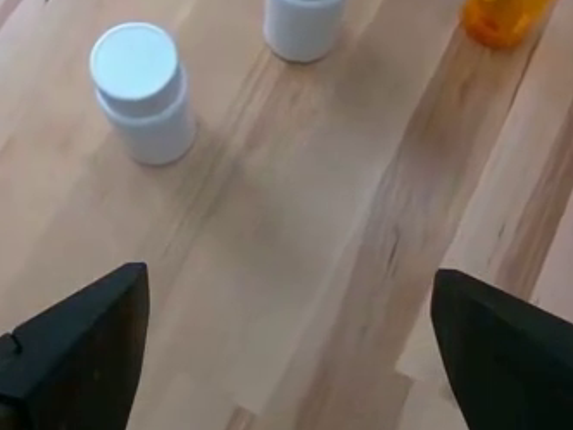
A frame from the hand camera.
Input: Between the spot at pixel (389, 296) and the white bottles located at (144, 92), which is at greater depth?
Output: The spot at pixel (389, 296), by depth.
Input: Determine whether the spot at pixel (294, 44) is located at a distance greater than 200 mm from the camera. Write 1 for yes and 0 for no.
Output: 1
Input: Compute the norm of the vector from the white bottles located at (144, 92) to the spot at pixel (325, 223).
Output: That's roughly 111 mm.
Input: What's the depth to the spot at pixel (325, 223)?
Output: Its depth is about 278 mm.
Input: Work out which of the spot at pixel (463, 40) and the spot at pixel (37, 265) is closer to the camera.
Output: Looks like the spot at pixel (37, 265).
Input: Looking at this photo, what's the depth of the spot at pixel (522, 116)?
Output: It's roughly 301 mm from the lens.
